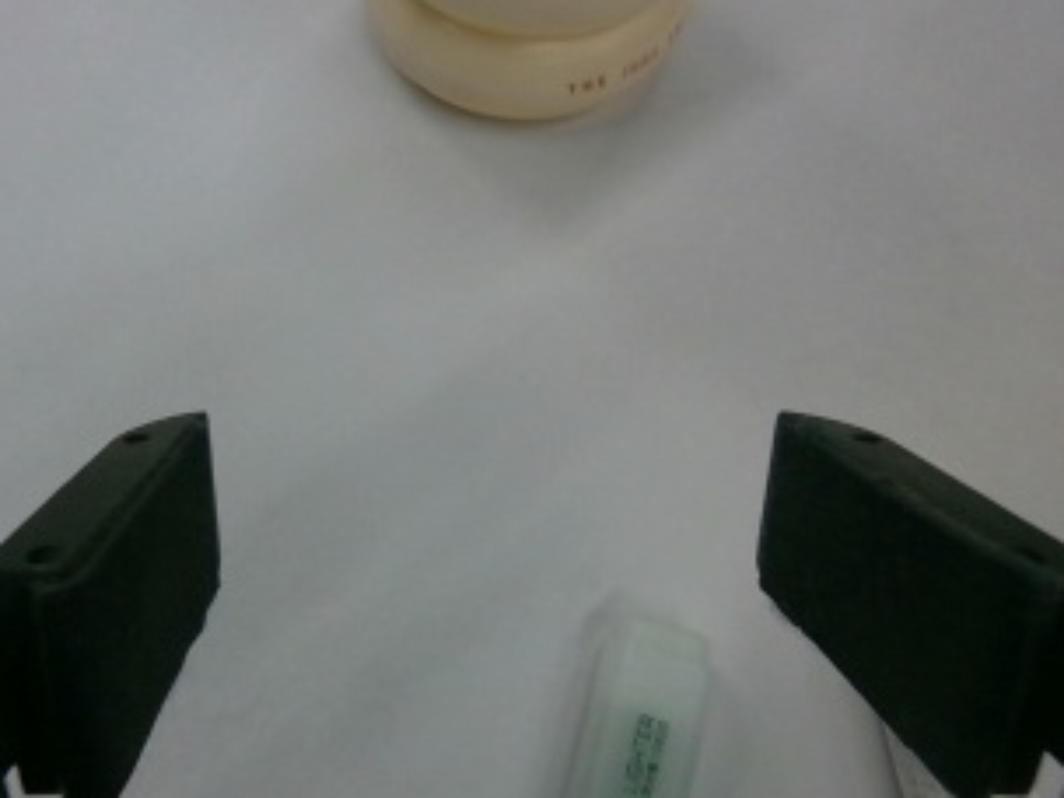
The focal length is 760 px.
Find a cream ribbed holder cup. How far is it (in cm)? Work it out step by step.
Pixel: (523, 50)
Edges: (386, 50), (666, 50)
Apparent size = 666 - 386 = 280 px
True size ≈ 8.3 cm
Distance = focal length · true size / apparent size = 760 · 8.3 / 280 = 22.5 cm
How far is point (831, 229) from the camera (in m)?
0.228
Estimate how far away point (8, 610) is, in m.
0.064
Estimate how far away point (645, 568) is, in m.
0.190
